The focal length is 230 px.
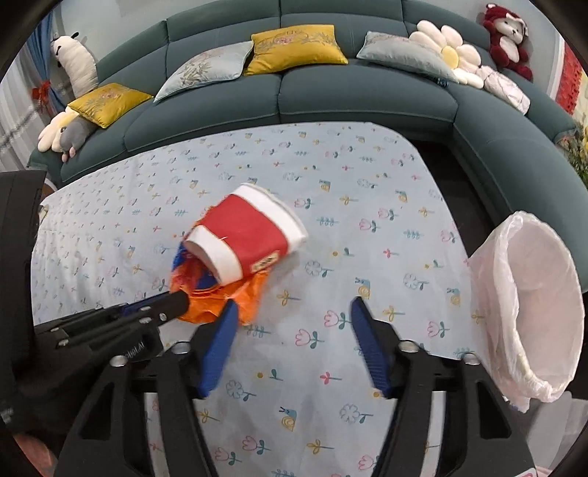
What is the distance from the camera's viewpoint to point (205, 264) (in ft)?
0.61

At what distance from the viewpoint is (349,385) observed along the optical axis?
0.16m

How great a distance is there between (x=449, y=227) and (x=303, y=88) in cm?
68.7

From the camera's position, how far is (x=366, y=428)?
5.27 inches

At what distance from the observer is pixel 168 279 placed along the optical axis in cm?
22.6

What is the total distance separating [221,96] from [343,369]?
2.872 ft

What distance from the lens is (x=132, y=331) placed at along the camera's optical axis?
0.269 feet

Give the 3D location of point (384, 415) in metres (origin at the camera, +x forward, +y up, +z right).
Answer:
(0.137, -0.138, 0.073)

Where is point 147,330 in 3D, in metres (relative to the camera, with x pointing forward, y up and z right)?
(0.089, -0.041, -0.072)

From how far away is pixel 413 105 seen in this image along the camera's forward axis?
2.036ft

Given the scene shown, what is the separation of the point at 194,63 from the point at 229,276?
1.06 m

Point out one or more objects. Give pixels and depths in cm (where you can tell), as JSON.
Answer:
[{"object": "table", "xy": [368, 183], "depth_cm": 27.2}, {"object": "white plastic bag", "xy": [529, 315]}, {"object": "wrapper", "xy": [219, 300]}, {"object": "cup", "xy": [249, 237], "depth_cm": 18.0}, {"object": "dark green sofa", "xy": [294, 91], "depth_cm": 65.2}]

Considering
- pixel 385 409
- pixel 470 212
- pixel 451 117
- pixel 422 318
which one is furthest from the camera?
pixel 470 212

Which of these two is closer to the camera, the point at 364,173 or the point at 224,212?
the point at 224,212

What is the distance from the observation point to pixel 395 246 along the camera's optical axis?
22.1 centimetres

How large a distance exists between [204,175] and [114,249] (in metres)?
0.18

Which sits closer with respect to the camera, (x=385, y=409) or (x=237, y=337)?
(x=385, y=409)

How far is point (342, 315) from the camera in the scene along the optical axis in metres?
0.19
